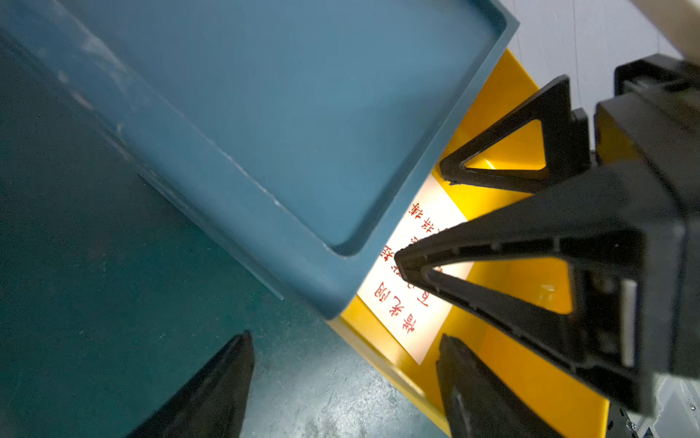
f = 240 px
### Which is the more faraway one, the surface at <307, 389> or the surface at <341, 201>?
the surface at <307, 389>

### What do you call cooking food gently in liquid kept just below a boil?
Simmering

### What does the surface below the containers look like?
It is a dark green, slightly shiny flat surface.

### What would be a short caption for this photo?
Robot gripper beside blue and yellow containers

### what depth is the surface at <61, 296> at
~21.4 cm

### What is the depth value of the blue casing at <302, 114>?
~8.3 cm

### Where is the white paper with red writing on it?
It is in the yellow container, partly behind the black gripper.

